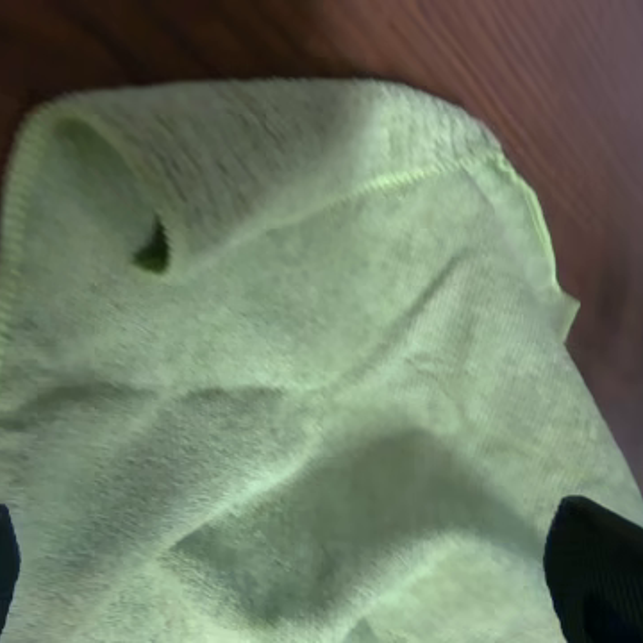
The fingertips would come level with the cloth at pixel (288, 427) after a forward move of 10 centimetres.
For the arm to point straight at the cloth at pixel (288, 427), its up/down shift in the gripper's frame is 5 centimetres down.
